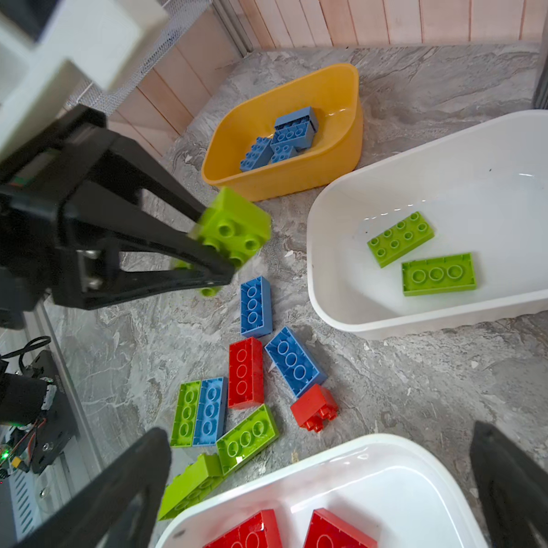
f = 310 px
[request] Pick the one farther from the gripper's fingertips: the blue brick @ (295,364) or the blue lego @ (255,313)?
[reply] the blue lego
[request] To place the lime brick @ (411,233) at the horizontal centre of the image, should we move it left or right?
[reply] left
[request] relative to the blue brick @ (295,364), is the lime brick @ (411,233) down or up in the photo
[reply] up
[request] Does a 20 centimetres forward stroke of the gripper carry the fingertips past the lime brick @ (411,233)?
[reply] nope
